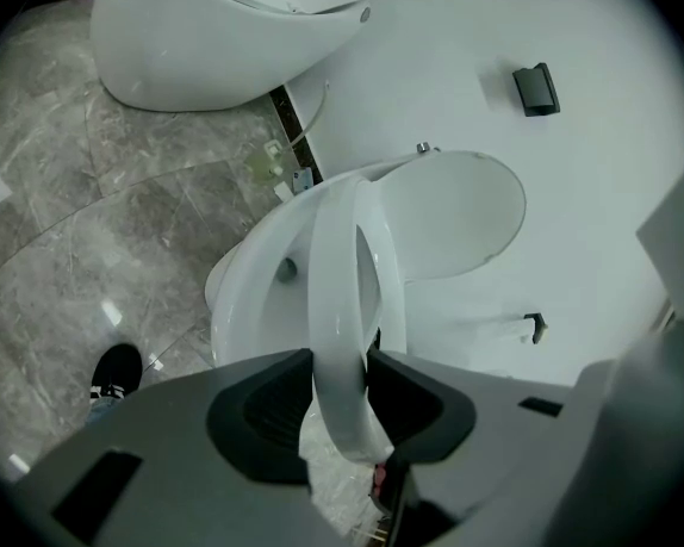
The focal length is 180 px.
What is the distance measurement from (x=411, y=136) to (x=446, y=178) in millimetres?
352

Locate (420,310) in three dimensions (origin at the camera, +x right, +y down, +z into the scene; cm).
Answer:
(47.4, 22.7, 103.6)

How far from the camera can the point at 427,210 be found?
1.445ft

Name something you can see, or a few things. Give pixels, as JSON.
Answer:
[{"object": "bowl", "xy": [234, 298]}]

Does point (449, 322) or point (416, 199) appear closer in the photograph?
point (416, 199)

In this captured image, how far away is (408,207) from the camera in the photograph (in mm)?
446

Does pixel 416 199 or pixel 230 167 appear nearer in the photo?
pixel 416 199

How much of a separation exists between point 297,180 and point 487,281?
1068 mm

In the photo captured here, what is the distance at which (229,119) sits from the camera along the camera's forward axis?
1.572 feet

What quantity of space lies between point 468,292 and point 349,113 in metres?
1.034

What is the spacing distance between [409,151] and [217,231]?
30.03 inches

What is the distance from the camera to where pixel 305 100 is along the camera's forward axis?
622 millimetres

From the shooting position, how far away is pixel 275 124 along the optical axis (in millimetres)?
678

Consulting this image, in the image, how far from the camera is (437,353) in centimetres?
117.8

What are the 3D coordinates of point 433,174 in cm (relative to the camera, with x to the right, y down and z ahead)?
(23.1, -24.7, 38.8)

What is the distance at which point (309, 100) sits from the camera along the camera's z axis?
61.8 cm

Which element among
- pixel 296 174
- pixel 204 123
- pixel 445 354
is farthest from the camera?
pixel 445 354

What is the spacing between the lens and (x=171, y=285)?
35.9cm
